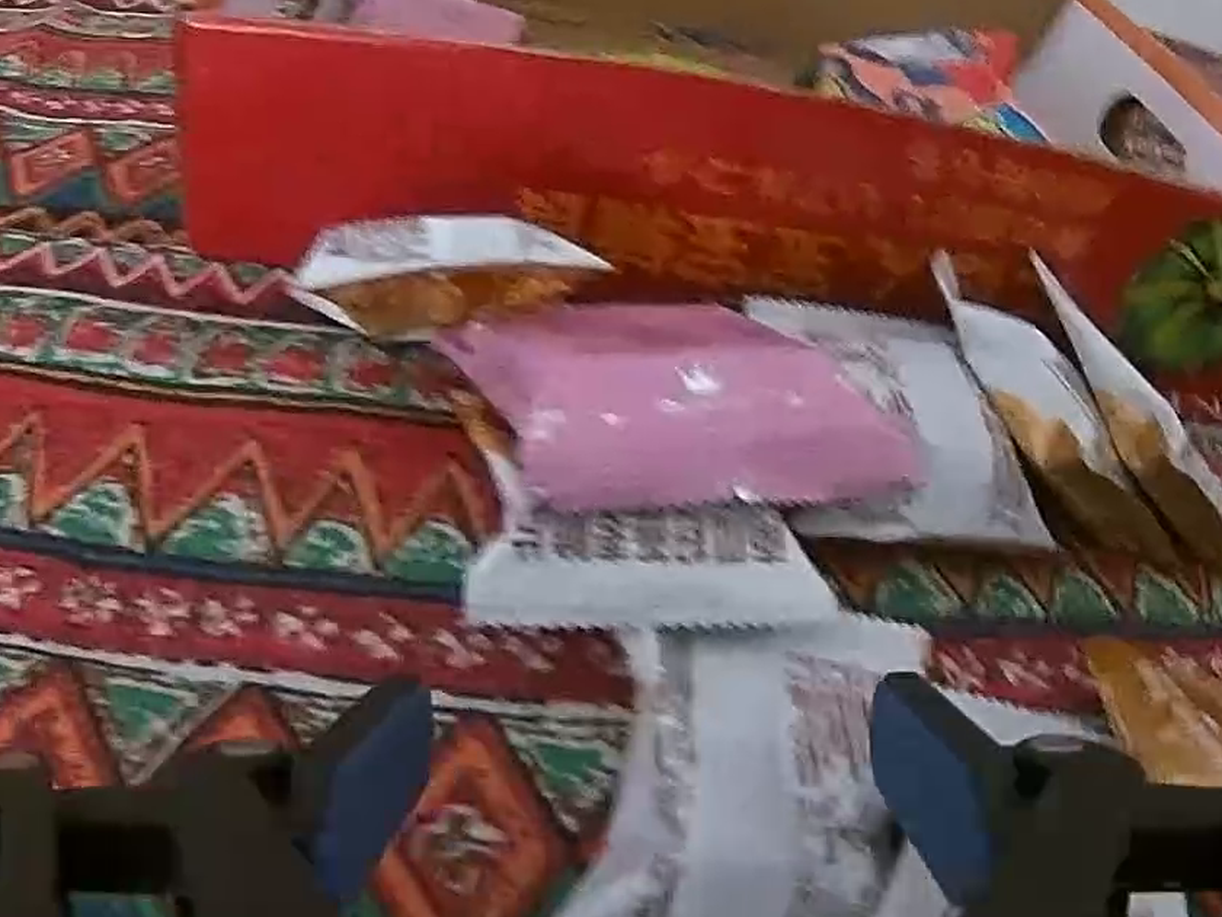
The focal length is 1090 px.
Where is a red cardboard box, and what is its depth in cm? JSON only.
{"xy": [707, 184], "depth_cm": 25.8}
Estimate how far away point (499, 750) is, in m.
0.176
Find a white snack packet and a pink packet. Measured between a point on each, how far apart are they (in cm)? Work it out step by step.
White snack packet: pixel (409, 275), depth ≈ 20.5 cm
Pink packet: pixel (635, 408), depth ≈ 19.0 cm
Gap across the image ≈ 5.1 cm
Depth gap = 20.5 - 19.0 = 1.5 cm
Distance = sqrt(gap across the image^2 + depth gap^2) = sqrt(5.1^2 + 1.5^2) = 5.3 cm
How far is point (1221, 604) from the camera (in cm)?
24.0
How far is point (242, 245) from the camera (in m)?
0.265
